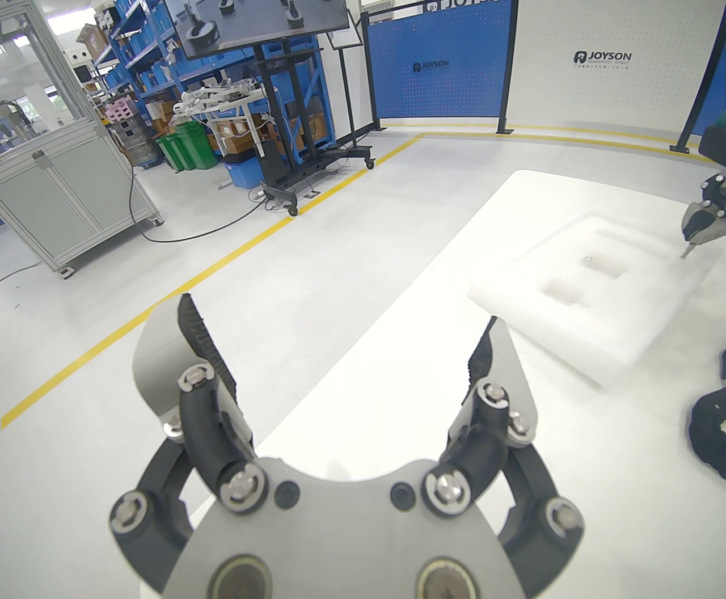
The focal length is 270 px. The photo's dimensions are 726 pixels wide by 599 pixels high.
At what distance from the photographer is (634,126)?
199.1cm

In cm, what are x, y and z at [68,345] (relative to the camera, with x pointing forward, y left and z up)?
(144.1, 157.9, -23.2)

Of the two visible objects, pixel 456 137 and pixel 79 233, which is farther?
pixel 456 137

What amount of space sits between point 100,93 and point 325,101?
4.011 metres

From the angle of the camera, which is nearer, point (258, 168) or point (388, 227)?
point (388, 227)

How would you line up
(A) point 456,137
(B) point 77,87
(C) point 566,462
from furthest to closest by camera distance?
1. (A) point 456,137
2. (B) point 77,87
3. (C) point 566,462

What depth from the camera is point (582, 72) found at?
6.472ft

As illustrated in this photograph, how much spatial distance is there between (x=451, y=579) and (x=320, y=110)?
342.6cm

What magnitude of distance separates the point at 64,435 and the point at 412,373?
59.91 inches

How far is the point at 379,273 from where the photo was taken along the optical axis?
1420 millimetres

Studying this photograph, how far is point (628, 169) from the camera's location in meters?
1.752

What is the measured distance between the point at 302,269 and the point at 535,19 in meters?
2.756

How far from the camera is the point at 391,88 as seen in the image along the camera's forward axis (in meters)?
3.023

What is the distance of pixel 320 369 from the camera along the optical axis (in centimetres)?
106.7

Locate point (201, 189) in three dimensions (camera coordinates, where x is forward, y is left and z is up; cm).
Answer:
(296.6, 161.8, 128.4)

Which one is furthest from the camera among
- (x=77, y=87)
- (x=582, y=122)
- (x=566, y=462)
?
(x=582, y=122)

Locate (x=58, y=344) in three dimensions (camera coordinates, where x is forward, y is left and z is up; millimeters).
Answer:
(1465, 1676, -228)

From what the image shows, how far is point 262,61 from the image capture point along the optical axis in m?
1.748

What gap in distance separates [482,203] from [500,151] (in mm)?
1017

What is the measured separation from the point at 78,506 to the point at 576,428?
1.419m

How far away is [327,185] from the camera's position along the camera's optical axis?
2400 millimetres

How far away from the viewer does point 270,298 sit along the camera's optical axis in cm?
143.1

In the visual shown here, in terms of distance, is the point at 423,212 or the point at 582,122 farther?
the point at 582,122
